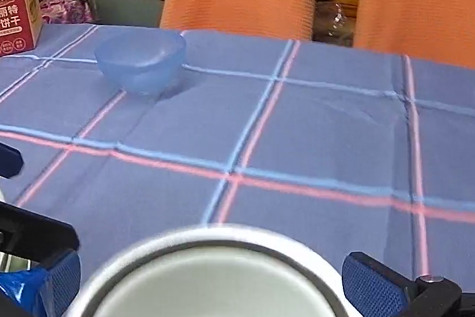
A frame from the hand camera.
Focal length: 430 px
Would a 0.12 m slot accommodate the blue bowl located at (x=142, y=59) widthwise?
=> Yes.
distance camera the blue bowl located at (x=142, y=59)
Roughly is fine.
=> 0.44 m.
